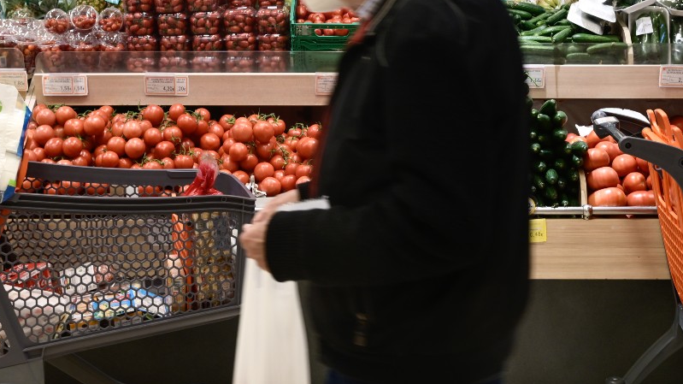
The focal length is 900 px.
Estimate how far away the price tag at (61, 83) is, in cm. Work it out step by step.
Edges: (41, 85), (87, 85)
Physical size ≈ 17.8 cm
Size in pixels = 87 - 41 = 46 px
Depth = focal length × physical size / size in pixels = 900 × 17.8 / 46 = 348.3 cm
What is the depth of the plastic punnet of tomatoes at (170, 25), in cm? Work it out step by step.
Edges: (157, 24), (188, 24)
Physical size ≈ 14.3 cm
Size in pixels = 188 - 157 = 31 px
Depth = focal length × physical size / size in pixels = 900 × 14.3 / 31 = 415.2 cm
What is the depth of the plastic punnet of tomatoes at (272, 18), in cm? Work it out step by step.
Edges: (256, 20), (289, 20)
Physical size ≈ 14.8 cm
Size in pixels = 289 - 256 = 33 px
Depth = focal length × physical size / size in pixels = 900 × 14.8 / 33 = 403.6 cm
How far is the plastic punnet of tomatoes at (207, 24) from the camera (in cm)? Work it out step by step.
Edges: (189, 23), (222, 23)
Physical size ≈ 15.2 cm
Size in pixels = 222 - 189 = 33 px
Depth = focal length × physical size / size in pixels = 900 × 15.2 / 33 = 414.5 cm
